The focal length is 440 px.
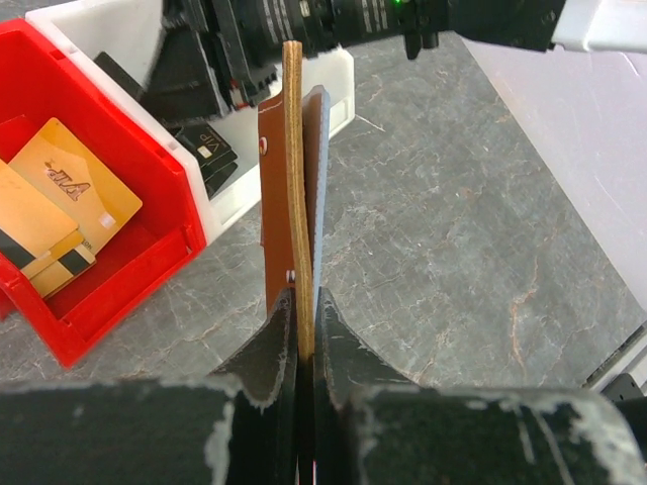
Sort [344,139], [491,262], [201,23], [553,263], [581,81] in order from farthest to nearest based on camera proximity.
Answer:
[581,81] → [553,263] → [491,262] → [344,139] → [201,23]

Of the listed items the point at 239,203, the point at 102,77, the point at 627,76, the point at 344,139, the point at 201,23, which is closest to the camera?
the point at 201,23

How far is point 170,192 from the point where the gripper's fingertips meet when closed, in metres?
0.173

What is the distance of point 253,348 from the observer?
0.093 metres

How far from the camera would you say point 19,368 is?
248mm

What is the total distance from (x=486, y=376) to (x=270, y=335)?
0.394m

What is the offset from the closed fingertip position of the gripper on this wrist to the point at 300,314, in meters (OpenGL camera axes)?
(0.000, 0.002, 0.045)

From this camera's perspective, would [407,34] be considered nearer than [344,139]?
Yes

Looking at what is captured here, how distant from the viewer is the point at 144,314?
297 mm

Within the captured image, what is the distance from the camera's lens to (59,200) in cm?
29.1

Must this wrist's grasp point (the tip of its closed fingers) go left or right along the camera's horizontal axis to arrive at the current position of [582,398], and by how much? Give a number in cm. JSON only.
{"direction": "right", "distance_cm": 2.5}

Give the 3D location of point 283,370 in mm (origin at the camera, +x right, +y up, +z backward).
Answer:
(-8, -24, -81)

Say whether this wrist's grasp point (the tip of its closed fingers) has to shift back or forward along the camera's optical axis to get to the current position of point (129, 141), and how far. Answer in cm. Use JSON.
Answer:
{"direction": "forward", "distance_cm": 12.4}

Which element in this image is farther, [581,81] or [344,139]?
[581,81]

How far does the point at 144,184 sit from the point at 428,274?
29.6 cm

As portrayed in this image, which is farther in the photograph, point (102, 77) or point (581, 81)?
point (581, 81)

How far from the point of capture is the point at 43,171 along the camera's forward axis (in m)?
0.291

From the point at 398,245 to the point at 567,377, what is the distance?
253mm

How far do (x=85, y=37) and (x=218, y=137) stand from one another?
0.125 metres

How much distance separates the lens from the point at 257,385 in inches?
2.84

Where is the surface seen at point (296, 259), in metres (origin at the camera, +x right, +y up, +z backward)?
(-0.006, -0.004, -0.101)

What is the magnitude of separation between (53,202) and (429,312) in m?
0.337

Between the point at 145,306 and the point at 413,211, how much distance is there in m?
0.312

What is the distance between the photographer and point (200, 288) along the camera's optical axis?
0.327m

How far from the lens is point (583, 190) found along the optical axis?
0.734 m

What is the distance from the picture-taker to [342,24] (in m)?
0.258

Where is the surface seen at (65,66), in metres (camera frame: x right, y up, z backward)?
(-0.161, 0.110, -0.266)
